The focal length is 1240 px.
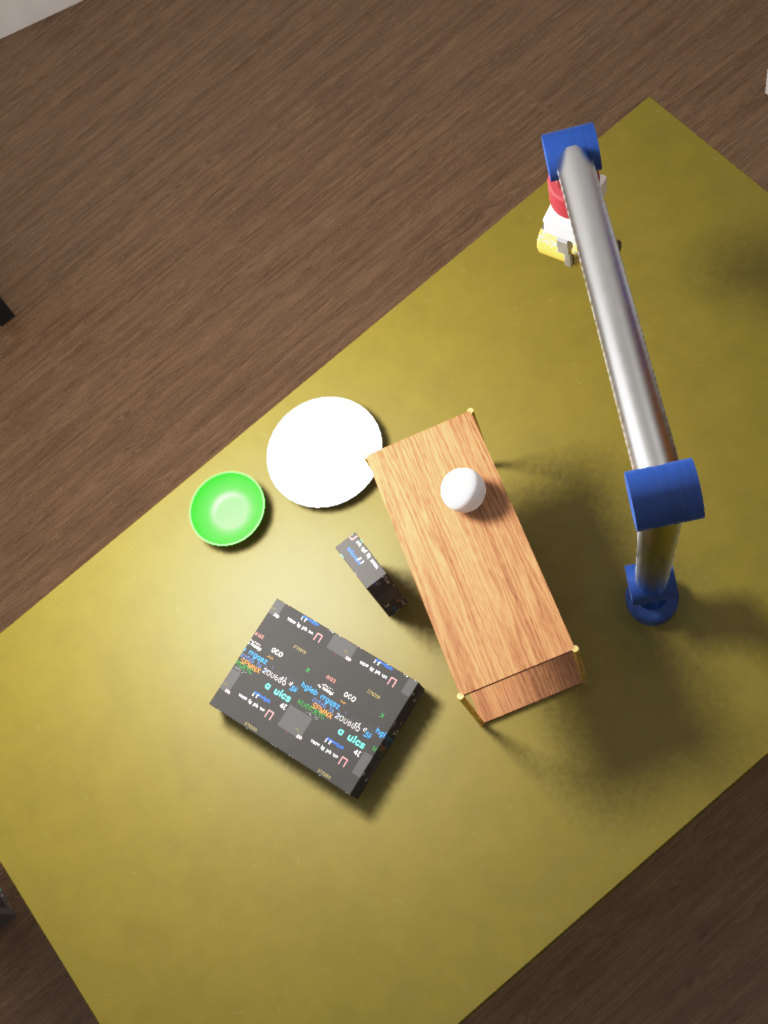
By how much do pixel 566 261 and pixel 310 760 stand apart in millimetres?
876

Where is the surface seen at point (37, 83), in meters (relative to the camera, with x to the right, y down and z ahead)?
(-1.064, -1.316, 3.822)

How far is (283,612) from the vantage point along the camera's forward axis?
6.798ft

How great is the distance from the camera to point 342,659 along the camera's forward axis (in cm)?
202.3

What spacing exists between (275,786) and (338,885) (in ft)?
0.62

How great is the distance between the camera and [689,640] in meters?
1.97

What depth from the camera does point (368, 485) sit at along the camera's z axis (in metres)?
2.18

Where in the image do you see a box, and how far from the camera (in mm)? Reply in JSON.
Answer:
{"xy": [371, 574], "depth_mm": 1937}

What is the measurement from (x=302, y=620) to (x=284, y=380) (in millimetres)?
1343

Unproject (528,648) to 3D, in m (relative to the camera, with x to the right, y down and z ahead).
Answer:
(0.207, 0.196, 1.785)

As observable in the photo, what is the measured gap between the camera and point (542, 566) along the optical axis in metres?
2.06

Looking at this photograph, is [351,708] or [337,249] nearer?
[351,708]

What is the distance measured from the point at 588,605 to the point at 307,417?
60.7 centimetres

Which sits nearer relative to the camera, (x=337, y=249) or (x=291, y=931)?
(x=291, y=931)

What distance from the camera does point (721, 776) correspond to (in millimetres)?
1893

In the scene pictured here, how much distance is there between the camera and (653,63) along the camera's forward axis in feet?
11.08

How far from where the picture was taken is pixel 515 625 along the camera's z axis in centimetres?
180.1

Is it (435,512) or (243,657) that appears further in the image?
(243,657)
